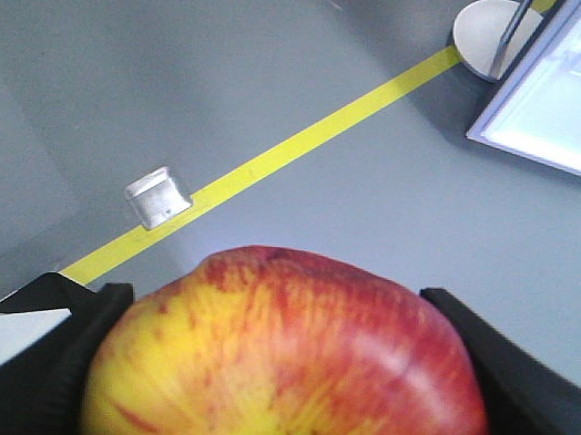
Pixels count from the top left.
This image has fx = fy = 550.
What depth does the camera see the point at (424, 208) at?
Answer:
4.0 ft
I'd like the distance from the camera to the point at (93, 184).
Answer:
3.9 ft
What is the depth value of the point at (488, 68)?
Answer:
4.4 ft
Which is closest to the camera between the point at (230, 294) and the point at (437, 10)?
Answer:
The point at (230, 294)
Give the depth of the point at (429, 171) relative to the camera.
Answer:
4.1 ft
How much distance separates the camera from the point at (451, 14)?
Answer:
4.8 ft
